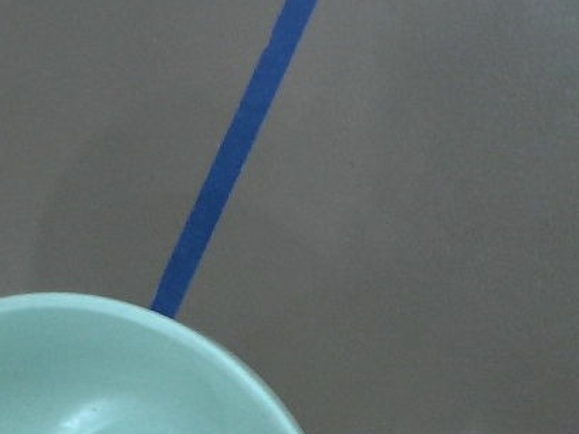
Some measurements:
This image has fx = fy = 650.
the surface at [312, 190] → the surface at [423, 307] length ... 50 mm
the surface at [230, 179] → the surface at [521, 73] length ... 97 mm
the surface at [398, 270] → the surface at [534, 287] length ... 40 mm
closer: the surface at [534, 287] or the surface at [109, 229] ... the surface at [534, 287]
